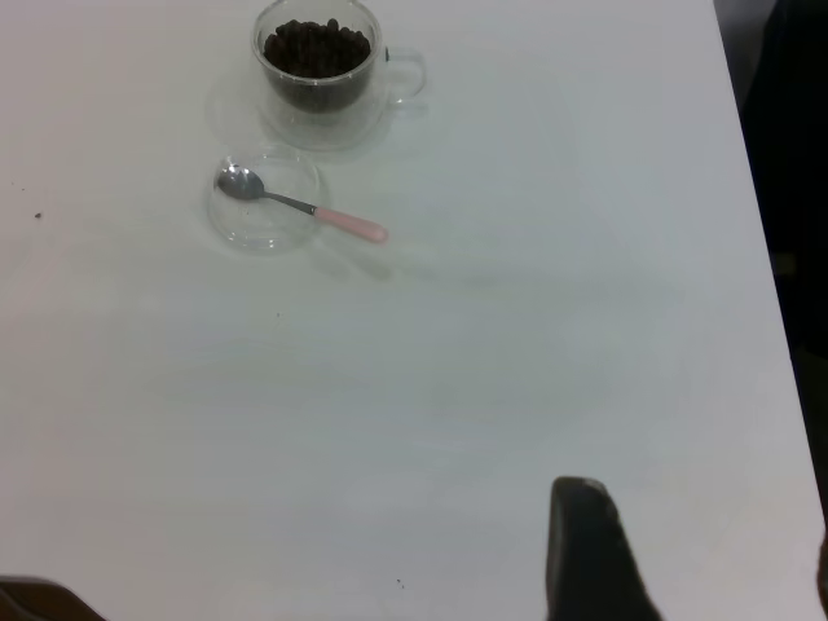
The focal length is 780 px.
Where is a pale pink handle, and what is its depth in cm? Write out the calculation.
Location: (360, 227)
Endpoints: (314, 212), (385, 236)
Span in the image = √((385 - 314)² + (236 - 212)²) = 75 px
Real span ≈ 5.3 cm
Distance from the camera = focal length × real span / span in the image = 780 × 5.3 / 75 = 55.1 cm
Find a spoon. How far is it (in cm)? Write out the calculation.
Location: (237, 181)
Endpoints: (218, 173), (379, 242)
Span in the image = √((379 - 218)² + (242 - 173)²) = 175 px
Real span ≈ 12.8 cm
Distance from the camera = focal length × real span / span in the image = 780 × 12.8 / 175 = 57.1 cm
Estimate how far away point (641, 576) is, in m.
0.447
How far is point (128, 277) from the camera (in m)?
0.520
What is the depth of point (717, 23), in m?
0.660
